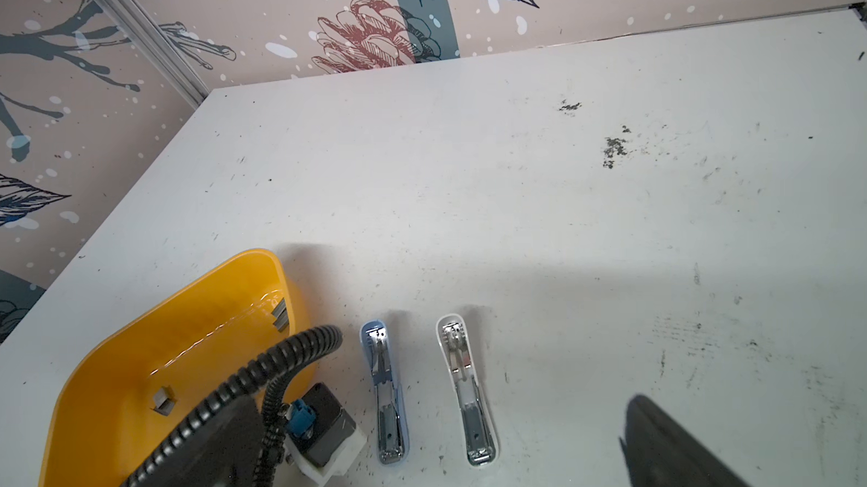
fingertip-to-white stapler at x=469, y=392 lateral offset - 2.6 centimeters to the right
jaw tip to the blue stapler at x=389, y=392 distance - 26.2 centimeters
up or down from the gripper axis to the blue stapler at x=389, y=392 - down
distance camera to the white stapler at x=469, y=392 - 31.1 centimeters
